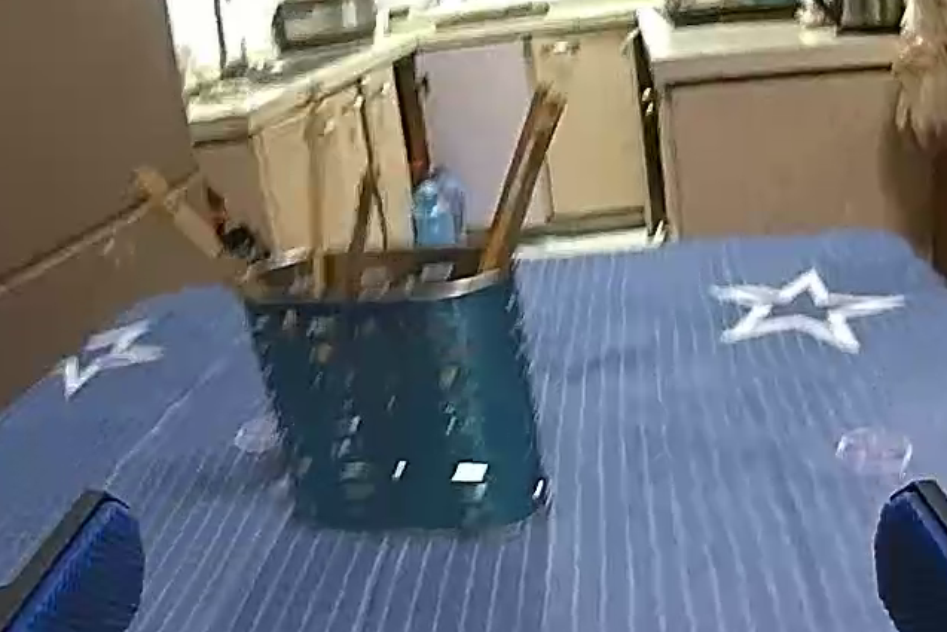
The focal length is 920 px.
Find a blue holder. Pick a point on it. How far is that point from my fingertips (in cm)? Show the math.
Where the fingertips would meet: at (511, 477), depth ~ 12.9 cm
Blue holder: at (397, 390), depth ~ 44.0 cm
Ahead = object depth - fingertip depth = 44.0 - 12.9 = 31.1 cm
Right of the fingertips ~ -5.3 cm
Down from the fingertips ~ 4.4 cm
Straight-line distance = sqrt(ahead**2 + right**2 + down**2) = sqrt(31.1**2 + (-5.3)**2 + 4.4**2) = 31.9 cm
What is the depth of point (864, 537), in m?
0.401
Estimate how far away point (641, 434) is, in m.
0.534
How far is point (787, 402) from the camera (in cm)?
54.3
